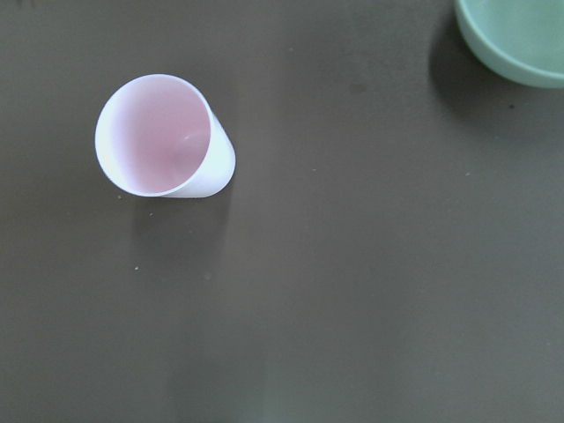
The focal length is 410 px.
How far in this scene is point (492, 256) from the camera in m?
0.283

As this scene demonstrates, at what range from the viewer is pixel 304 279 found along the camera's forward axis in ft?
0.997

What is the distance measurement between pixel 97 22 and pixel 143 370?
11.73 inches

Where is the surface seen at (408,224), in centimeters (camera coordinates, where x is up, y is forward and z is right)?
(-1.0, 29.5, 9.1)

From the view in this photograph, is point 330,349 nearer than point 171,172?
Yes

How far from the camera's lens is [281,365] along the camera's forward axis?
30.1 cm

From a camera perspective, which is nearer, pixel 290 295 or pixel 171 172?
pixel 290 295

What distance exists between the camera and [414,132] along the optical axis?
30.0 centimetres

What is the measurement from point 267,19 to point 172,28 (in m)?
0.082

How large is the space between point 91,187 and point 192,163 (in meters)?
0.092

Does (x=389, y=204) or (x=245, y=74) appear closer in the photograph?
(x=389, y=204)

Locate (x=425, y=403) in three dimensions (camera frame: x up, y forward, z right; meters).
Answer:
(-0.133, 0.281, 0.098)

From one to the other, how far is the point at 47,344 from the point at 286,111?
0.273m

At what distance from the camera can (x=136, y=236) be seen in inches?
13.03

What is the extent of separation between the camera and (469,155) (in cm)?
29.2

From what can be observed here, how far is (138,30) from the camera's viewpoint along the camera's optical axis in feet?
1.146

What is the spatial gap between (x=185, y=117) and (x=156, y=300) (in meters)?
0.144

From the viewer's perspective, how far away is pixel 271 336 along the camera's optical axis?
30.4 cm

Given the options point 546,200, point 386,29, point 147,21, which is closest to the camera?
point 546,200

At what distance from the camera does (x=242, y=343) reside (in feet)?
1.008

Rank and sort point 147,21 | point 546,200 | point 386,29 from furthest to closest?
point 147,21 > point 386,29 > point 546,200

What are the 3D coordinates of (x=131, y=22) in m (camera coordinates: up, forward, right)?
(0.162, 0.351, -0.131)

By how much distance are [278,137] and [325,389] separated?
0.190 m
